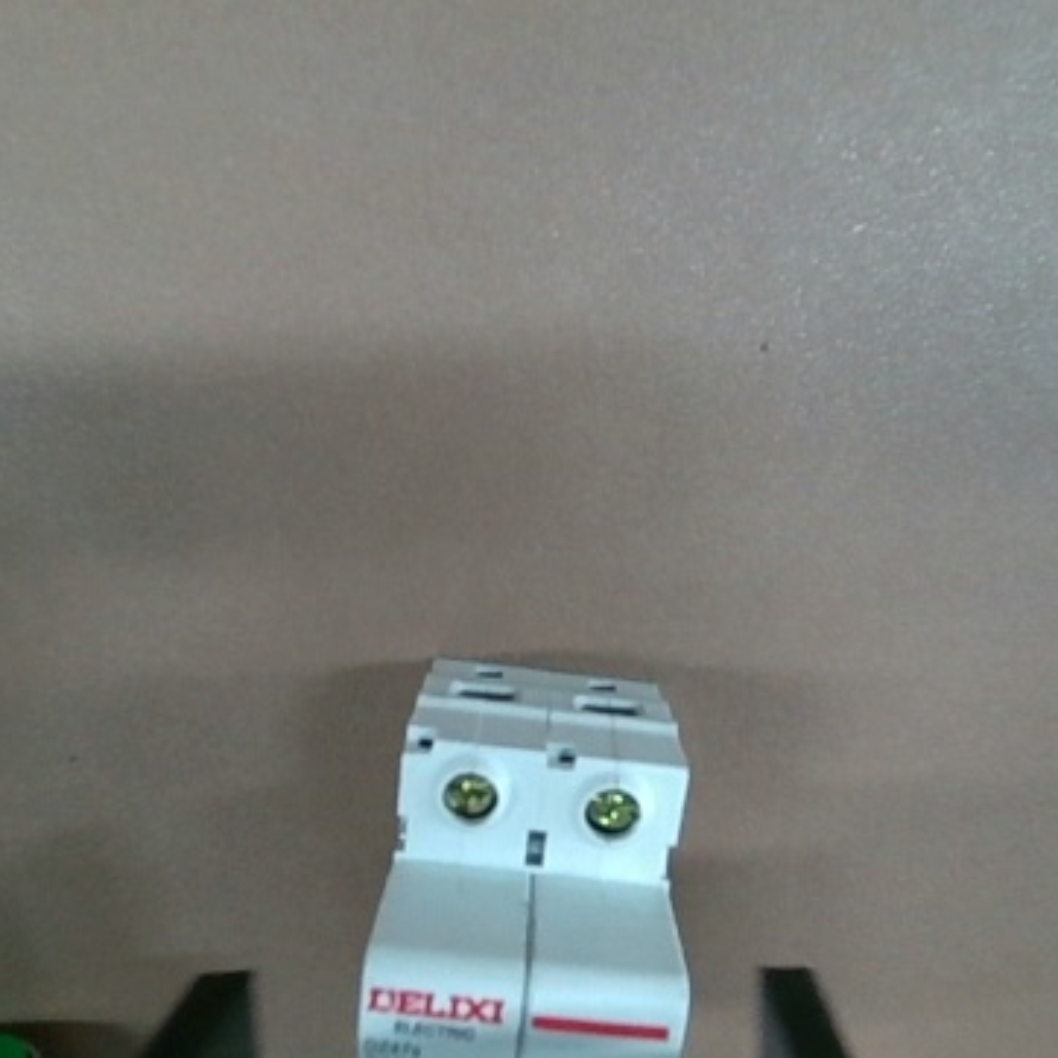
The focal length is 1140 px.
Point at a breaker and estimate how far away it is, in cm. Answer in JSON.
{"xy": [524, 992], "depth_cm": 12.6}
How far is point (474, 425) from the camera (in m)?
0.174
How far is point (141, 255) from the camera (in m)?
0.167
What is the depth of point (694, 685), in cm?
18.4
